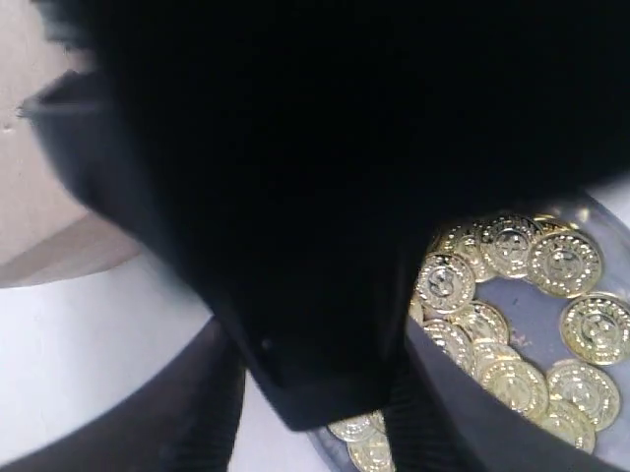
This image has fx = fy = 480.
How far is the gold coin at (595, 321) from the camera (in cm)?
24.0
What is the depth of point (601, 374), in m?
0.240
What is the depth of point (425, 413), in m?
0.080
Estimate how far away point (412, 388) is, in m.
0.091
